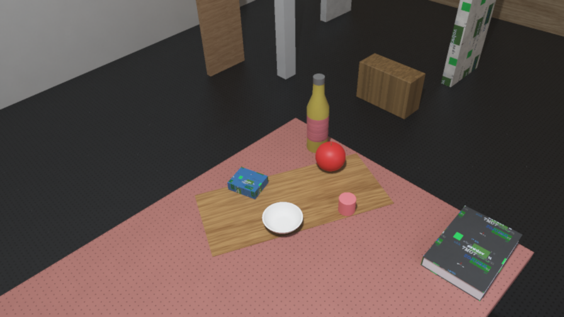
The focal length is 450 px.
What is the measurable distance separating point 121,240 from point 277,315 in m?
0.42

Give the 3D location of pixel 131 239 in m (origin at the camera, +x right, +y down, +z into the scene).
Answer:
(-0.353, 0.192, 1.070)

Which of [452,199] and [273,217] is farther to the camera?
[452,199]

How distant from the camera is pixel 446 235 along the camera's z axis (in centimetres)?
101.4

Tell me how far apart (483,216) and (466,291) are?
0.20 m

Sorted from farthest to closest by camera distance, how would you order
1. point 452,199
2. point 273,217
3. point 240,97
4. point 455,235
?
1. point 240,97
2. point 452,199
3. point 273,217
4. point 455,235

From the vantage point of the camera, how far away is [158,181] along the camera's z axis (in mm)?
2338

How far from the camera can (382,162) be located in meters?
2.40

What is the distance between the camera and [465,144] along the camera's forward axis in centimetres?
249.2

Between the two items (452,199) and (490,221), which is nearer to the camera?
(490,221)

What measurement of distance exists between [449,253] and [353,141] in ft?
5.23

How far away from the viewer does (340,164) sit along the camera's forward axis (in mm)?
1195

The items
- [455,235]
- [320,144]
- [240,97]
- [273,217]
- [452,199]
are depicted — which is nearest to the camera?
[455,235]

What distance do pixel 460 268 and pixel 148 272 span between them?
0.67 meters

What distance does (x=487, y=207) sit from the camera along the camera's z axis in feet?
7.01

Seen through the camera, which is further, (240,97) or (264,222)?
(240,97)

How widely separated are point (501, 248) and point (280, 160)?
1.943ft

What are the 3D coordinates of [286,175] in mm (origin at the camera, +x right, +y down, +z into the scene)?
(13, 46, 1221)

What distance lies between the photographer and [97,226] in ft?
6.95

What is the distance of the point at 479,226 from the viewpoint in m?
1.03

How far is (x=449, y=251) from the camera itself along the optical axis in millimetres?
980

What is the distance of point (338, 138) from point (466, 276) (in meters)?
1.67

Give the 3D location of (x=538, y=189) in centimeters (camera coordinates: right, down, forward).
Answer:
(125.1, 14.9, 221.8)
